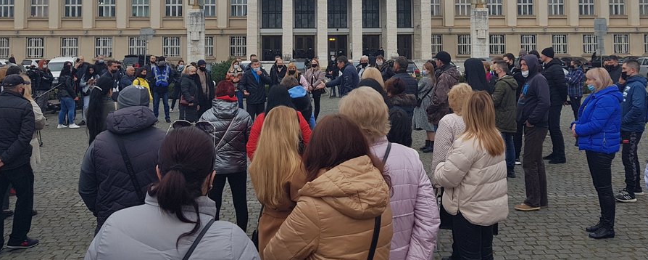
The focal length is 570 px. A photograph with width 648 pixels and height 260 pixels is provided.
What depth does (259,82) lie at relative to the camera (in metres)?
12.9

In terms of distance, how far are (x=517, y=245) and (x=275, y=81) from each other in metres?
9.91

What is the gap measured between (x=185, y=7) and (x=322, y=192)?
48305 millimetres

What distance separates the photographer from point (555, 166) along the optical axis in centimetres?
1096

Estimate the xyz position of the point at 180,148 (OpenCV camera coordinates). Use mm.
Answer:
(-683, 88, 2702)

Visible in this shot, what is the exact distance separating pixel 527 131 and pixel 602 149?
1.51m

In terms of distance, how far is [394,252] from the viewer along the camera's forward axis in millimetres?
3832

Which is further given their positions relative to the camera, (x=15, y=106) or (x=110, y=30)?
(x=110, y=30)

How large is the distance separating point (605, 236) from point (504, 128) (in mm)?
3055

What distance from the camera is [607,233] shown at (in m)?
6.56

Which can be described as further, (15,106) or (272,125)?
(15,106)

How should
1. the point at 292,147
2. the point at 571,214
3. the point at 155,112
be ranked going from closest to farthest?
the point at 292,147 → the point at 571,214 → the point at 155,112

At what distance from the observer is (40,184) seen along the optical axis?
990cm

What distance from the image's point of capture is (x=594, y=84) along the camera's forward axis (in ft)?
21.9

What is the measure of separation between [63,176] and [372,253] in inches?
356

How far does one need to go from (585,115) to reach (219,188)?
4.41 m

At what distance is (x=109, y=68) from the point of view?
15.0 metres

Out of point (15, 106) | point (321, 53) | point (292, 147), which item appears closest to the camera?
point (292, 147)

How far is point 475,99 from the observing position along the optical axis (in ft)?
15.6

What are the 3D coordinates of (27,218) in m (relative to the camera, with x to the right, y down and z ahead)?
(-3.37, 1.00, 6.45)

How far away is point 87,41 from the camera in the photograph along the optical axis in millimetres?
48455

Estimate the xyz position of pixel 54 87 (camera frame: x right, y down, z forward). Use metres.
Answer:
(-8.69, -1.37, 18.32)

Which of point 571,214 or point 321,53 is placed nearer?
point 571,214
